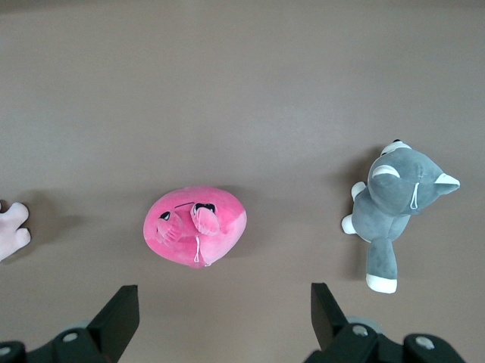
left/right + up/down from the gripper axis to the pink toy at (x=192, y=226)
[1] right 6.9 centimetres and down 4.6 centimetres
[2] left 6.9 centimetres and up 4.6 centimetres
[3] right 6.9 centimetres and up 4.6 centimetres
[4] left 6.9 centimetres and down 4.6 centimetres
4
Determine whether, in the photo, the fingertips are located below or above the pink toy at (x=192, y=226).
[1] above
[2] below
2
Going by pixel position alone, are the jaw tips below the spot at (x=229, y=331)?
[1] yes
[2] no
2
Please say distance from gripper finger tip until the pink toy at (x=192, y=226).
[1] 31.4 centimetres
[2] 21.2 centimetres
1
